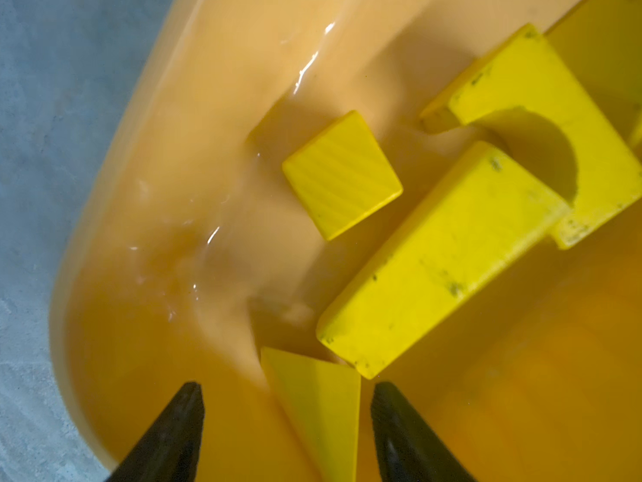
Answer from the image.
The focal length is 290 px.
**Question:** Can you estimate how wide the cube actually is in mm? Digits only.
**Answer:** 30

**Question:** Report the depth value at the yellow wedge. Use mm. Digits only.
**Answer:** 114

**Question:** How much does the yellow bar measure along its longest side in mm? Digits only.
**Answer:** 86

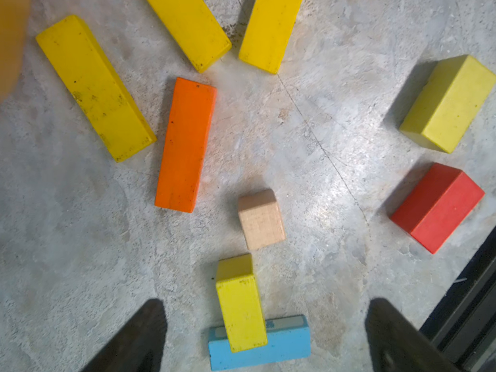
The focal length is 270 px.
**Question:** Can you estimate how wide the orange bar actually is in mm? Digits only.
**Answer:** 29

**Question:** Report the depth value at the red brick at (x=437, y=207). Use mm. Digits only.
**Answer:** 199

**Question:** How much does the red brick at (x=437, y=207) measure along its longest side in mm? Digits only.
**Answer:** 58

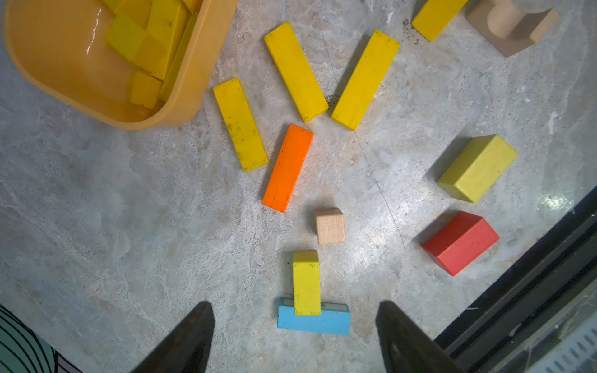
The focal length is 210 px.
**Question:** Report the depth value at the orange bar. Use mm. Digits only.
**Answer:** 229

